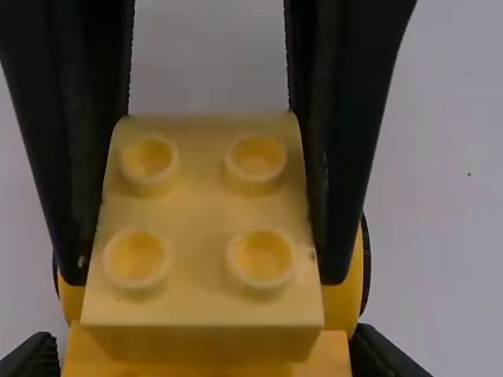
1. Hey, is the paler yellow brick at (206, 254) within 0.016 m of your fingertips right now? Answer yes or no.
no
